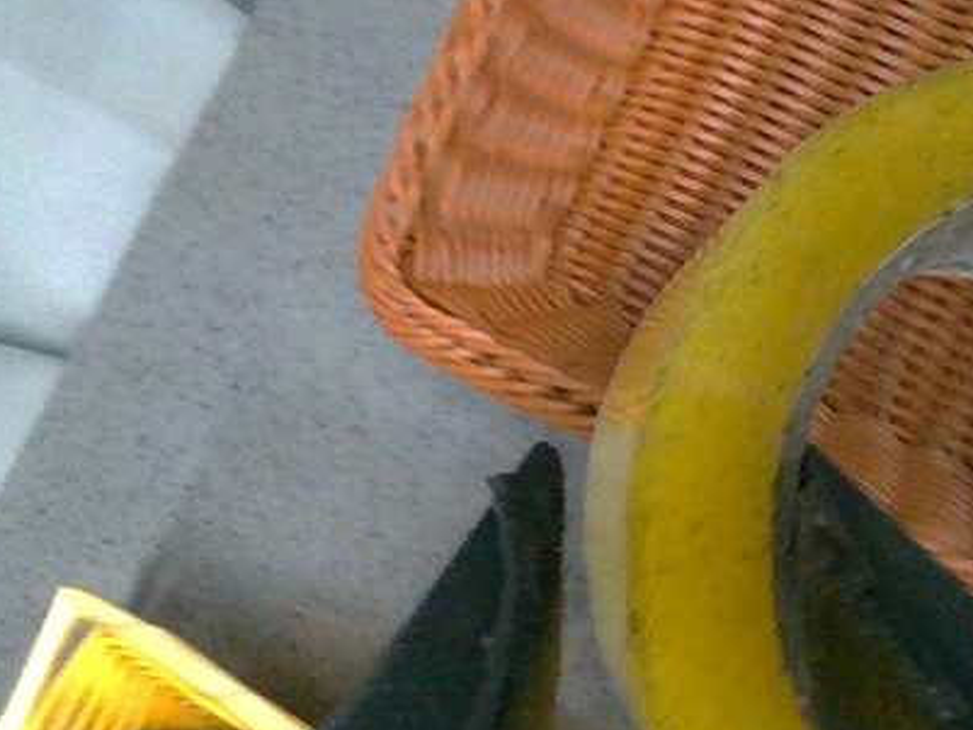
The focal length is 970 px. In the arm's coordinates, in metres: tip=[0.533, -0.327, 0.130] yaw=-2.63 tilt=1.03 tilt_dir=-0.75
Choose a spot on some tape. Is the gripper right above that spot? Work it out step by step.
Tape: at (704, 675)
Where the gripper would land: (664, 478)
Offset right in the image ≈ 0.005 m
Offset up in the image ≈ -0.020 m
Image right, in the arm's axes = (cos(yaw), sin(yaw)) = (cos(-2.63), sin(-2.63)) = (-0.872, -0.490)
Image up, in the arm's axes = (-sin(yaw), cos(yaw)) = (0.490, -0.872)
Move = offset right × image right + offset up × image up = 0.005 × (-0.872, -0.490) + (-0.020) × (0.490, -0.872) = (-0.014, 0.015) m
Target = tip + move = (0.533, -0.327) + (-0.014, 0.015) = (0.519, -0.312) m
Distance to move = √((-0.014)² + 0.015²) = 0.021 m
Lined up (within 0.02 m)? 0.021 ≥ 0.02, so no
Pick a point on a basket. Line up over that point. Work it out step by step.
Basket: at (518, 25)
Where the gripper would land: (664, 478)
Offset right in the image ≈ -0.082 m
Offset up in the image ≈ 0.175 m
Image right, in the arm's axes = (cos(yaw), sin(yaw)) = (cos(-2.63), sin(-2.63)) = (-0.872, -0.490)
Image up, in the arm's axes = (-sin(yaw), cos(yaw)) = (0.490, -0.872)
Move = offset right × image right + offset up × image up = -0.082 × (-0.872, -0.490) + 0.175 × (0.490, -0.872) = (0.157, -0.112) m
Target = tip + move = (0.533, -0.327) + (0.157, -0.112) = (0.690, -0.439) m
Distance to move = √(0.157² + (-0.112)²) = 0.193 m
Lined up before moving (within 0.02 m)? 0.193 ≥ 0.02, so no
